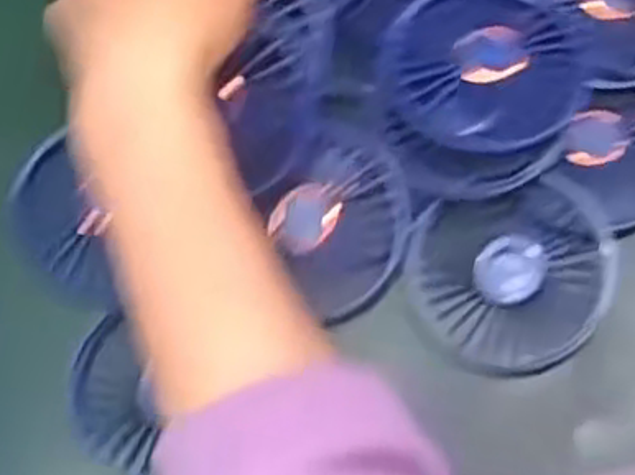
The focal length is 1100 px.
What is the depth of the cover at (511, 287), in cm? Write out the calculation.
Edge pixels: (403, 275), (618, 275)
Actual span ≈ 9.7 cm
Apparent span = 618 - 403 = 215 px
Depth = focal length × actual span / apparent span = 1100 × 9.7 / 215 = 49.6 cm
